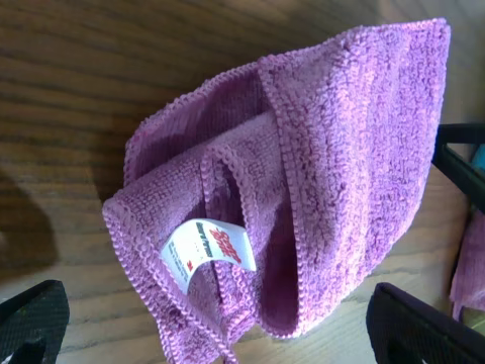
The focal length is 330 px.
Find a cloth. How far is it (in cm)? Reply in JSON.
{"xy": [285, 153], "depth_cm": 10.3}
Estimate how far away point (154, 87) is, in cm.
11.8
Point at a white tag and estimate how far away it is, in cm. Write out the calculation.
Location: (206, 239)
Edge pixels: (166, 264), (247, 236)
Size in pixels = √((247 - 166)² + (264 - 236)²) = 86 px
Actual size ≈ 2.6 cm
Distance = focal length · actual size / size in pixels = 330 · 2.6 / 86 = 10.0 cm
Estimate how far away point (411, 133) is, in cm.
15.3
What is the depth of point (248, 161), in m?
0.097
